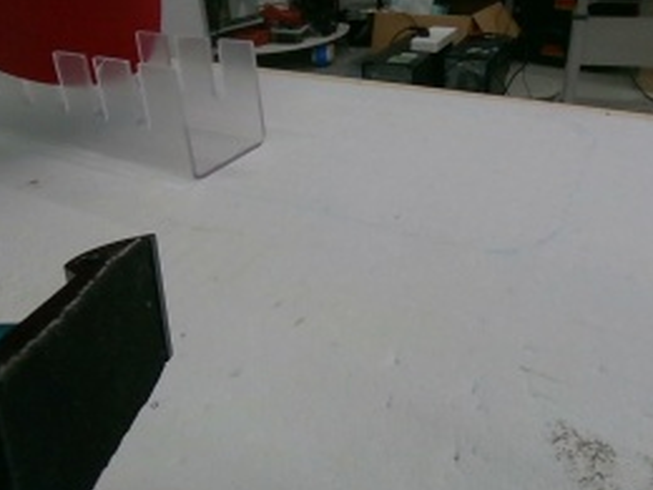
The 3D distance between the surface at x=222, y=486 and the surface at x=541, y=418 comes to 10.2cm.
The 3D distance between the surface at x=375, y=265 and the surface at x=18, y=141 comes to 30.0cm.
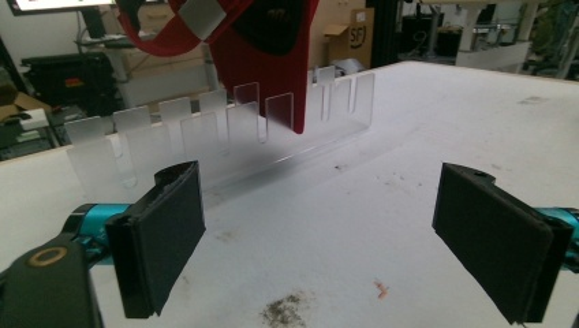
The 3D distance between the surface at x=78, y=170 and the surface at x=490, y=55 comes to 286.7cm.
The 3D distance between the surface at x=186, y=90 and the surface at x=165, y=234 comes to 214.6cm.
